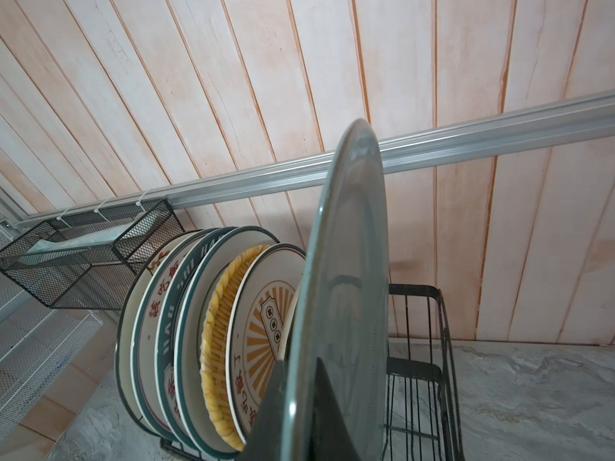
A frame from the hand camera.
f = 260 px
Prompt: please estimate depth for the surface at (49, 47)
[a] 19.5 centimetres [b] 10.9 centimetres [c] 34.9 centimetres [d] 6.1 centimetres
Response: c

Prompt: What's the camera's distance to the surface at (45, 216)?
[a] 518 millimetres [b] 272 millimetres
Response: a

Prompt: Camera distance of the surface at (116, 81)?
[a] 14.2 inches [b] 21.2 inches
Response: a

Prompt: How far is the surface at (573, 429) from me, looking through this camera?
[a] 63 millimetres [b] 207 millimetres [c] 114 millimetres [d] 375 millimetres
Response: d

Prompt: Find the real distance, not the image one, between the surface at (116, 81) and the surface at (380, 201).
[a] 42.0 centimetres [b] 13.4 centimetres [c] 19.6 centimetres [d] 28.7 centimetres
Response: a

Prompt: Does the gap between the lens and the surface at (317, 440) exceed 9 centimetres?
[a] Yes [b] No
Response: b

